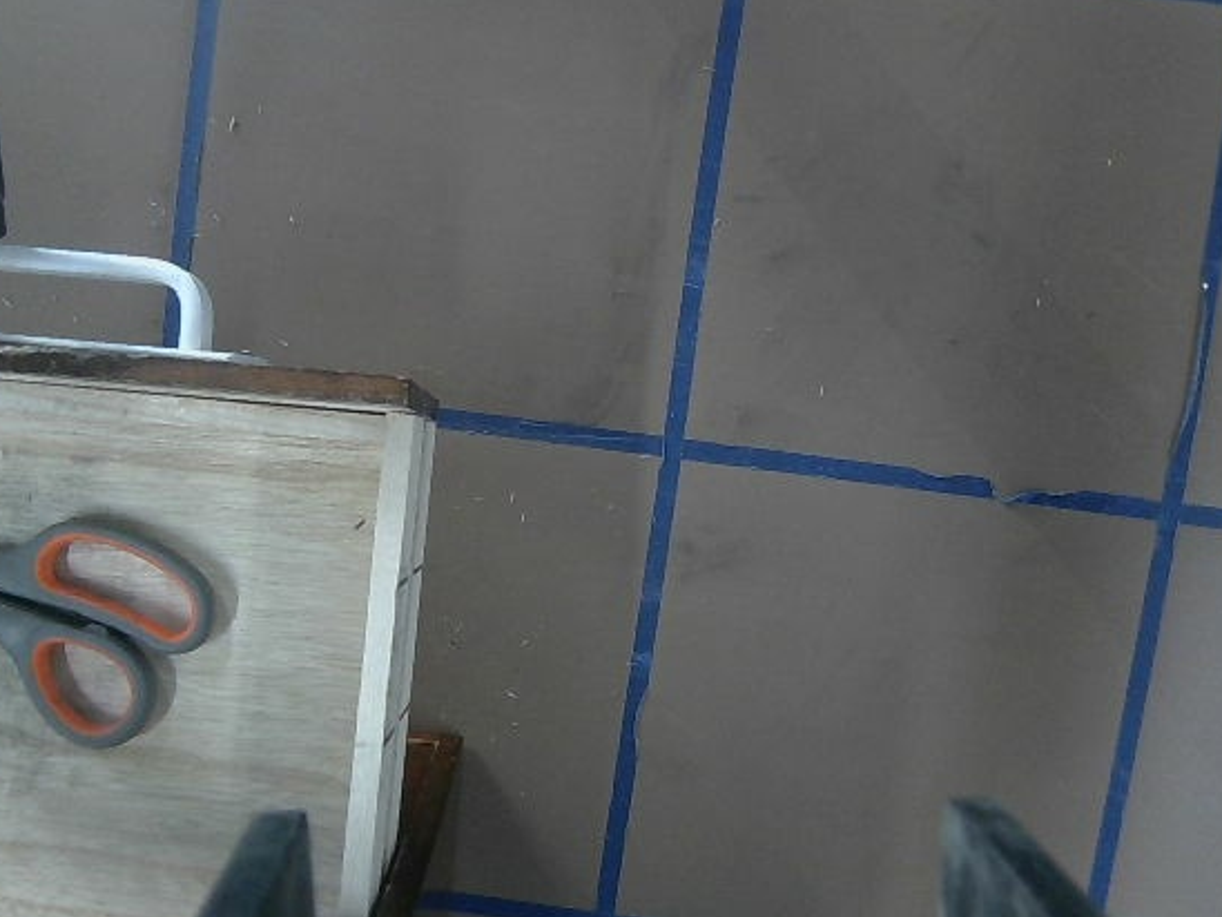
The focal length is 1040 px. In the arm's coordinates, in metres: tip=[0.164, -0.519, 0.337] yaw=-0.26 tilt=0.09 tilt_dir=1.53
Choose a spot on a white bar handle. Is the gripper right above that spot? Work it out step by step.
White bar handle: at (188, 286)
Going straight down, the gripper lands at: (588, 564)
Error right in the picture ≈ -0.133 m
Error up in the picture ≈ 0.115 m
Picture right, in the arm's axes = (cos(yaw), sin(yaw)) = (cos(-0.26), sin(-0.26)) = (0.966, -0.257)
Picture up, in the arm's axes = (-sin(yaw), cos(yaw)) = (0.257, 0.966)
Move = error right · picture right + error up · picture up = -0.133 · (0.966, -0.257) + 0.115 · (0.257, 0.966) = (-0.099, 0.145) m
New position = tip + move = (0.164, -0.519) + (-0.099, 0.145) = (0.065, -0.374) m
Distance to move = √((-0.099)² + 0.145²) = 0.176 m
Lined up (within 0.02 m)? 0.176 ≥ 0.02, so no
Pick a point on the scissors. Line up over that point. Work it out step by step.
Scissors: at (63, 630)
Going straight down, the gripper lands at: (588, 564)
Error right in the picture ≈ -0.191 m
Error up in the picture ≈ -0.003 m
Picture right, in the arm's axes = (cos(yaw), sin(yaw)) = (cos(-0.26), sin(-0.26)) = (0.966, -0.257)
Picture up, in the arm's axes = (-sin(yaw), cos(yaw)) = (0.257, 0.966)
Move = error right · picture right + error up · picture up = -0.191 · (0.966, -0.257) + (-0.003) · (0.257, 0.966) = (-0.185, 0.046) m
New position = tip + move = (0.164, -0.519) + (-0.185, 0.046) = (-0.021, -0.473) m
Distance to move = √((-0.185)² + 0.046²) = 0.191 m
Lined up before the move (within 0.02 m)? 0.191 ≥ 0.02, so no
